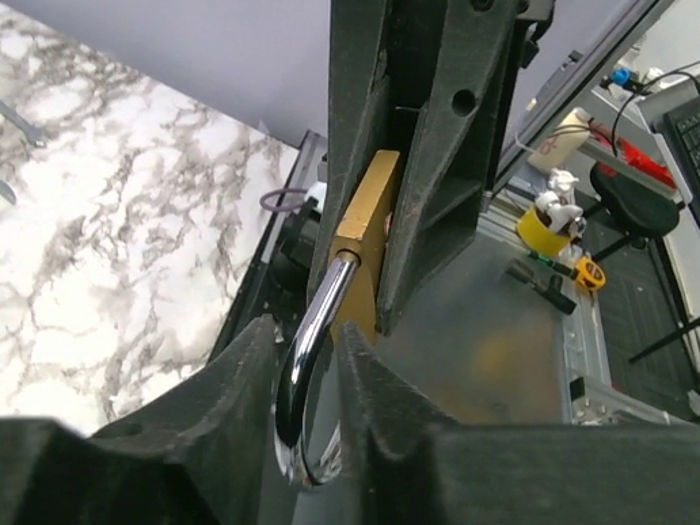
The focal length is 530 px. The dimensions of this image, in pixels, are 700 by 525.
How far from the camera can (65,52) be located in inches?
30.38

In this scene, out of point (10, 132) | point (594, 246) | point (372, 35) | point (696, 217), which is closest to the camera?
point (372, 35)

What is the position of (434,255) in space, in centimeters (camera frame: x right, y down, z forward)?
(3.2, -0.3, 20.6)

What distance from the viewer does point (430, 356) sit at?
73.7 cm

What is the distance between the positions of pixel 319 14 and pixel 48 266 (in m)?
0.487

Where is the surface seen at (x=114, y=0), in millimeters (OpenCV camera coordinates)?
(-351, -390, 773)

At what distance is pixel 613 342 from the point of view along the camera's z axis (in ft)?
7.406

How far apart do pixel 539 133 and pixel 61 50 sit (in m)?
0.719

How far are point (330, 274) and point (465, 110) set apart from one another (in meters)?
0.075

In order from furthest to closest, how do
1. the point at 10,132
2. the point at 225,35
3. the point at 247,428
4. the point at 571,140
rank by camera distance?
the point at 571,140
the point at 225,35
the point at 10,132
the point at 247,428

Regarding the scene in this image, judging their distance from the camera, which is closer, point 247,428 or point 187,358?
point 247,428

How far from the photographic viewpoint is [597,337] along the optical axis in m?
0.914

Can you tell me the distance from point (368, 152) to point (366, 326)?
0.202 feet

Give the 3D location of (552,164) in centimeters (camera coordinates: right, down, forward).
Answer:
(42.4, -20.5, 112.9)

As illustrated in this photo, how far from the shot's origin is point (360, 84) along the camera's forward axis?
0.187 meters

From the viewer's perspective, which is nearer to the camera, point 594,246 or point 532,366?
point 532,366

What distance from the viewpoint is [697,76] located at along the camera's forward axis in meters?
0.679

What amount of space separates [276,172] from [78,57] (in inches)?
13.44

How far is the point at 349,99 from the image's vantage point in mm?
188

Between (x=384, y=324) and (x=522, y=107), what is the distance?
71.5cm

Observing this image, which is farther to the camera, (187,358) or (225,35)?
(225,35)

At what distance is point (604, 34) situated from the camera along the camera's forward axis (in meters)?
0.683

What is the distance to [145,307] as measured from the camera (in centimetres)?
59.8
